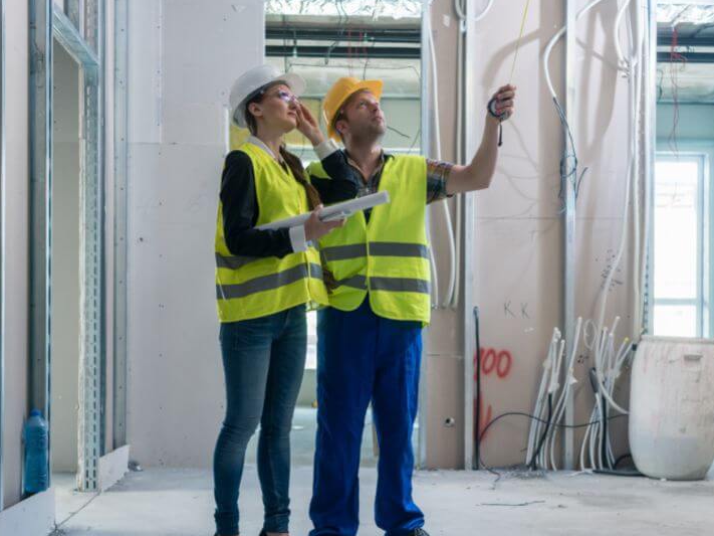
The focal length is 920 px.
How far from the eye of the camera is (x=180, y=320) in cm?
404

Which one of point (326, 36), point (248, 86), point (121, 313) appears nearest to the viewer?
point (248, 86)

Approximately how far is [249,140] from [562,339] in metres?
2.22

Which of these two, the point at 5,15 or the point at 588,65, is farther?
the point at 588,65

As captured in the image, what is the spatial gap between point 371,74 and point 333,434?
5225 mm

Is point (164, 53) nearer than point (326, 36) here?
Yes

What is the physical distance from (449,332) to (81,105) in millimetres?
1851

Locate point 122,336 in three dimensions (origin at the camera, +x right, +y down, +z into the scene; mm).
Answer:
(-999, 290, 3922)

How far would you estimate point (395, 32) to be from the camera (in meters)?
5.99

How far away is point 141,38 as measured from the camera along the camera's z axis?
13.4 feet

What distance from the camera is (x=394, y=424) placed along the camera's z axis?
2552mm

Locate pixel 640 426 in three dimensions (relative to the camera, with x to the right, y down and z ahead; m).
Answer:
(1.21, 0.68, 3.95)

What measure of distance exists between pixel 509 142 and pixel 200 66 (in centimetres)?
145

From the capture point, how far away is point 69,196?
3880mm

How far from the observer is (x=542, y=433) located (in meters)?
4.15

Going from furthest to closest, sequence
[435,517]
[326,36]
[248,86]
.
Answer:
[326,36]
[435,517]
[248,86]

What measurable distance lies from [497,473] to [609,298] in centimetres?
96

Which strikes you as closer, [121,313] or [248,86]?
[248,86]

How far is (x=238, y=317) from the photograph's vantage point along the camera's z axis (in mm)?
2302

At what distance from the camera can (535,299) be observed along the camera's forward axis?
4220mm

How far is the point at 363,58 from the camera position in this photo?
6.39 metres

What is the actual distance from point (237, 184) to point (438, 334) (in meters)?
2.04

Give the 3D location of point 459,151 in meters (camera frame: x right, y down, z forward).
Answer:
(0.46, -0.53, 4.18)
